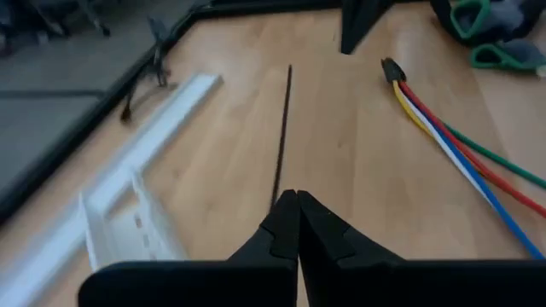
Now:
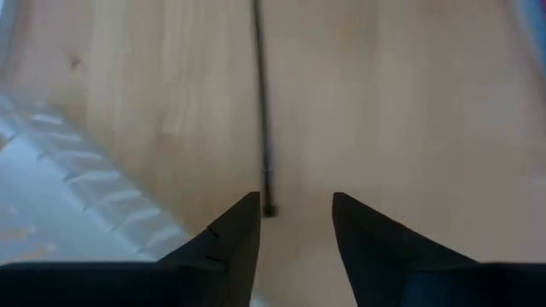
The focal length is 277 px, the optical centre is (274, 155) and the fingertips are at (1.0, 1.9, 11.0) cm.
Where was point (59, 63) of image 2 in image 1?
[170, 175]
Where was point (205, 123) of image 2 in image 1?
[233, 208]
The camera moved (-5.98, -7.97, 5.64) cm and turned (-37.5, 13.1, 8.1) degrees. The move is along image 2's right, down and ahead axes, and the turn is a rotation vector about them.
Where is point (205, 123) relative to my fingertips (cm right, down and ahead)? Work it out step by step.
Match in image 1: (233, 208)
Lens distortion: small
Corrected for the turn = (233, 208) rotated by (37.5, -13.1, -8.1) degrees = (150, 25)
Parallax in y = 25 - 123 = -98 px
Pixels from centre = 25 - 155 = -130 px
Depth = (focal length * move down - pixels from centre * move ahead) / parallax = (277 * (-7.97) - (-130) * 5.64) / (-98) = (-2207.69 - (-733.2)) / (-98) = -1474.49 / (-98) = 15.0 cm
Right of the camera = (x - centre x) * depth / focal length = (205 - 274) * 15.0 / 277 = -3.7 cm
Down from the camera = (y - centre y) * depth / focal length = (123 - 155) * 15.0 / 277 = -1.7 cm
From the fingertips = (right, down, depth) - fingertips = (-3.7, -1.7, 15.0) - (1.0, 1.9, 11.0) = (-4.7, -3.6, 4.0) cm
Would closing now pinch that exact spot? no
